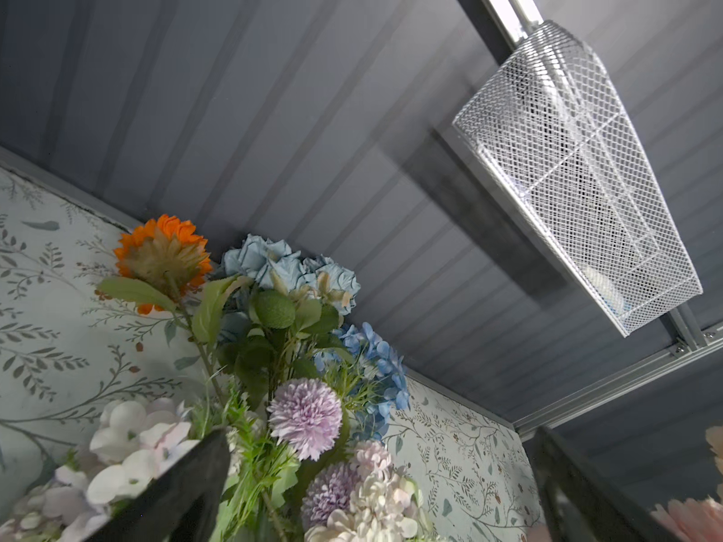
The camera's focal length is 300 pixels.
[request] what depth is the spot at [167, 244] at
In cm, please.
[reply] 34.4 cm
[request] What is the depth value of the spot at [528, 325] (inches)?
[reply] 23.8 in
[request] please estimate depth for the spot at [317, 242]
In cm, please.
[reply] 47.5 cm
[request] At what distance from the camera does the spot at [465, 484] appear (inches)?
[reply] 21.1 in
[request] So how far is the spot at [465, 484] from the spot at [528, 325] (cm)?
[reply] 30.7 cm
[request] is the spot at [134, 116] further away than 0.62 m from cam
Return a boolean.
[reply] false
